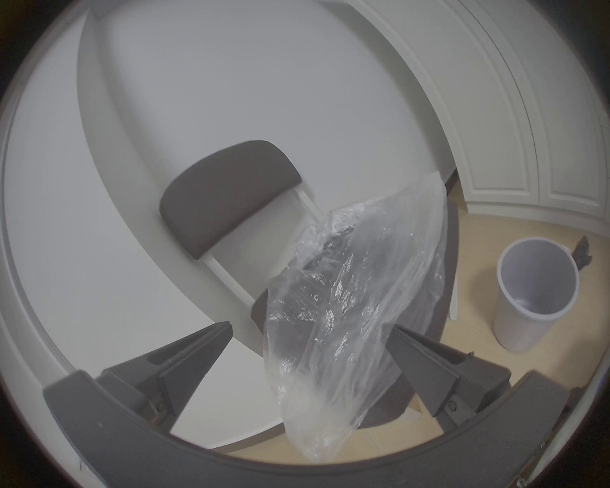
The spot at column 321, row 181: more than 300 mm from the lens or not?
Yes.

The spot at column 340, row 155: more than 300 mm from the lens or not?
Yes.

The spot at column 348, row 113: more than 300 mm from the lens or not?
Yes.

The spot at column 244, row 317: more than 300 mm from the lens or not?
Yes.

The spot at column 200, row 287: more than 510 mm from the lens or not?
No.

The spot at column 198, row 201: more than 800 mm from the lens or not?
No.

